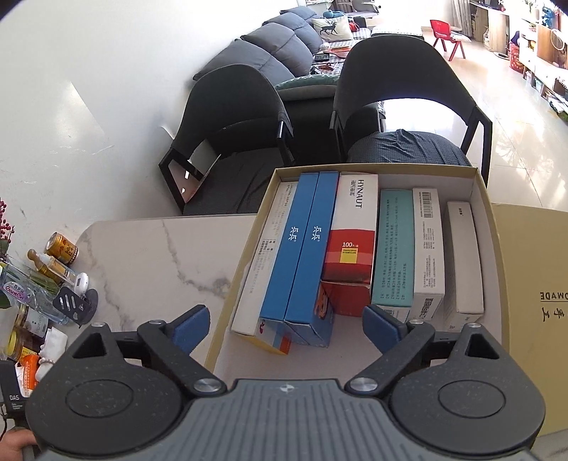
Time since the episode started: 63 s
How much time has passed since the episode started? 63 seconds
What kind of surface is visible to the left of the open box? It is a white tabletop with a marble-like pattern.
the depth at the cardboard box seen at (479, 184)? Close to 230 millimeters.
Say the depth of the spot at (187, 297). The spot at (187, 297) sits about 404 millimeters away.
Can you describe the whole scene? A black gripper with blue pads reaches toward an open cardboard box that holds several slim boxes in blue, white, red and green. Behind it are two dark chairs and a grey sofa with cushions, and a small red chair stands farther back in the room. Bottles, a can and other small items are gathered on the left side.
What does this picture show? An open cardboard box holding a row of smaller, narrow boxes sits in front of two dark chairs, with a black gripper at the bottom of the view.
